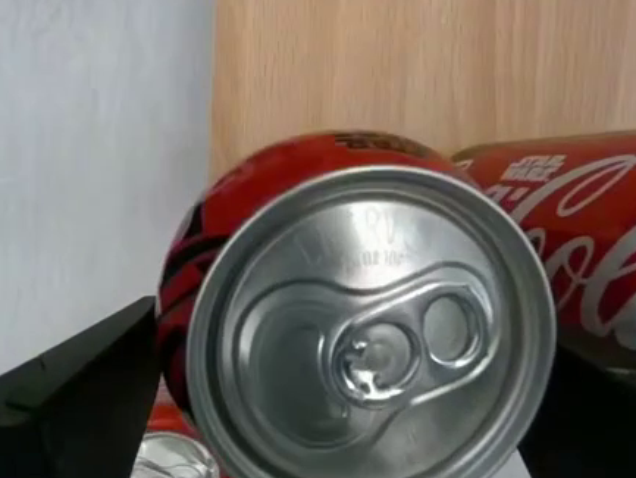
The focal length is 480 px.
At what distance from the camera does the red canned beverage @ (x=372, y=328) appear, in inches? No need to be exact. It's about 3 inches away.
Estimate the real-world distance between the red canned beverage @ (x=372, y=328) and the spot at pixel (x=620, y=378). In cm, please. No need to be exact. Looks like 3 centimetres.
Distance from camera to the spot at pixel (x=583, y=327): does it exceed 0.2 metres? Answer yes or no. no
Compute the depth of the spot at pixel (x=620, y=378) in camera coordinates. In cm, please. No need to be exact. That's 7 centimetres.
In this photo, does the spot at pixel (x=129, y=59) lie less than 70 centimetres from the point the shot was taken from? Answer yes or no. yes
